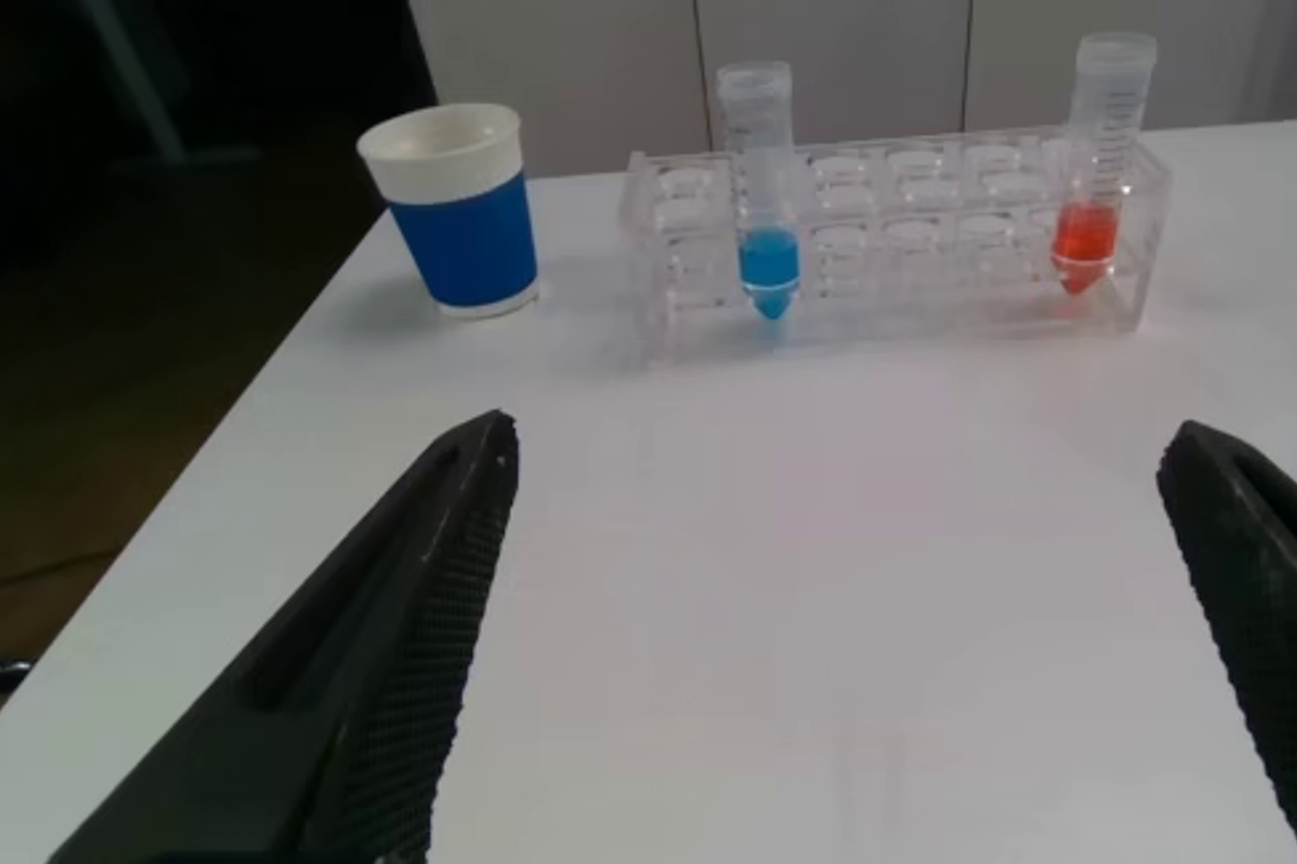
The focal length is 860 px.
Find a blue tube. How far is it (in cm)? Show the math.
Position in the image: (766, 200)
Endpoints: (752, 62), (766, 317)
Size in pixels = √((766 - 752)² + (317 - 62)²) = 255 px
True size ≈ 11.0 cm
Depth = focal length × true size / size in pixels = 860 × 11.0 / 255 = 37.1 cm
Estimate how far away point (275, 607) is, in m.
0.314
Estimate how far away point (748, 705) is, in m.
0.267
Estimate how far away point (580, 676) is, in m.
0.280
